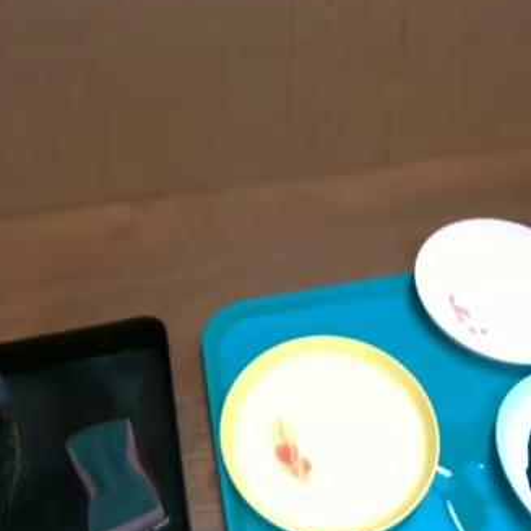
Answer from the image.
1. Checking alignment with the plate @ column 328, row 431: does the arm go left or right? Reply in plain English.
That's right.
2. How far to go forward till I'm level with the plate @ column 328, row 431? Answer in inches. A rough figure will do. Reply in plain English.
11 inches along the approach axis.
